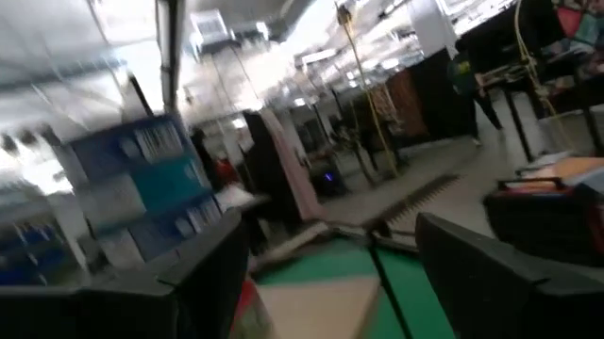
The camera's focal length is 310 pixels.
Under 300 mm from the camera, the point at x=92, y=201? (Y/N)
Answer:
Y
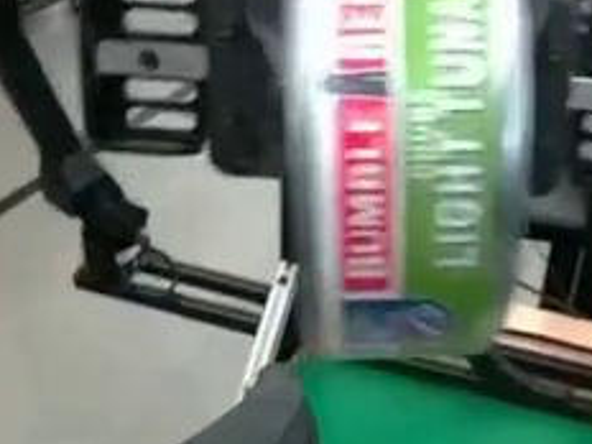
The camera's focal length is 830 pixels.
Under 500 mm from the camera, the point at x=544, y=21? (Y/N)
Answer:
Y
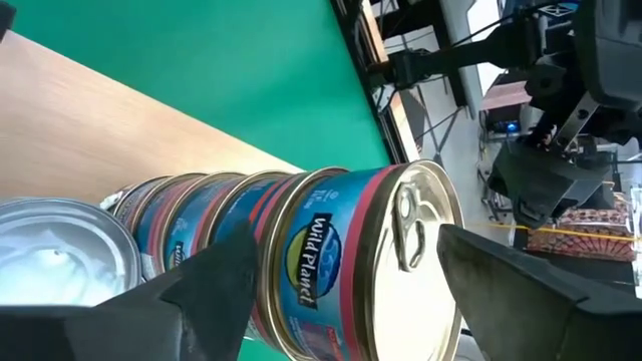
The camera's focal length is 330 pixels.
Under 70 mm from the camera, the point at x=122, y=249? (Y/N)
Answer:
N
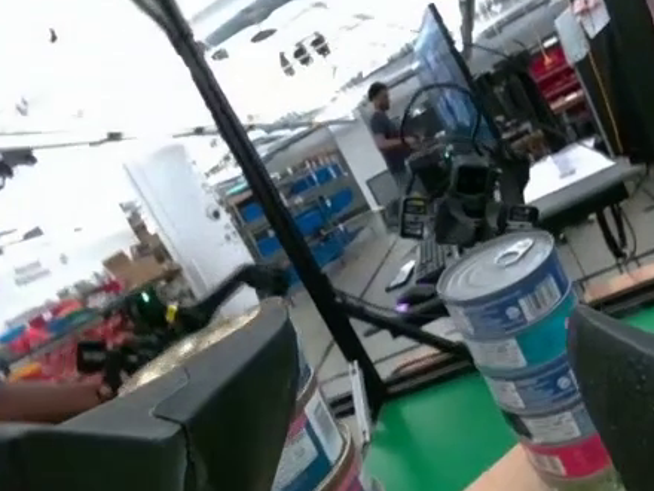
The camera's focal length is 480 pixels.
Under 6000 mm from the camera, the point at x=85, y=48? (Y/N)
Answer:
Y
